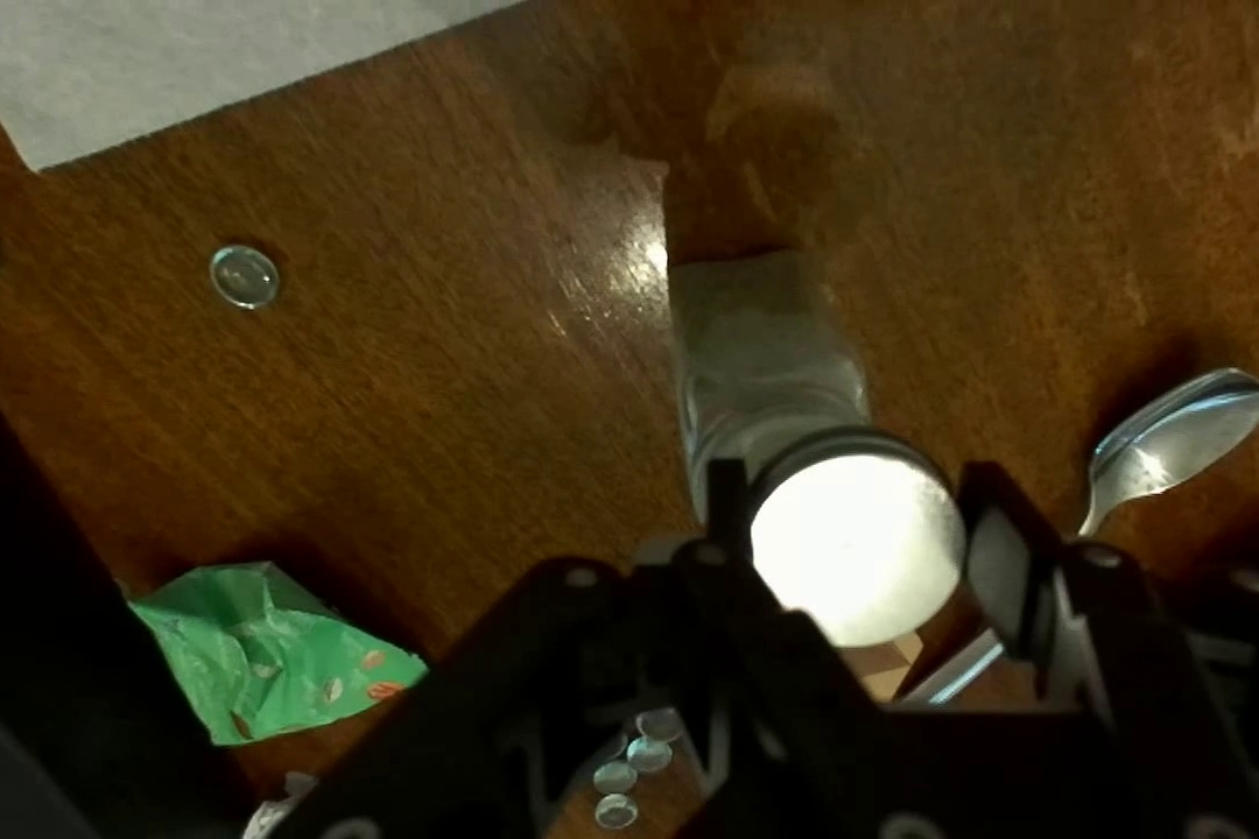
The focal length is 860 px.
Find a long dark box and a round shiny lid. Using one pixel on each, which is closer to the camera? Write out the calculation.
Long dark box: at (78, 755), depth ≈ 27.0 cm
Round shiny lid: at (856, 526), depth ≈ 15.4 cm
Depths: 15.4 < 27.0
Closer: round shiny lid
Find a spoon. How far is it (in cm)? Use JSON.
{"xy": [1182, 432], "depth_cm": 27.6}
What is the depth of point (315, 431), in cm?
27.8
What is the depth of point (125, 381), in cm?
26.5
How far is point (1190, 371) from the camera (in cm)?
28.8
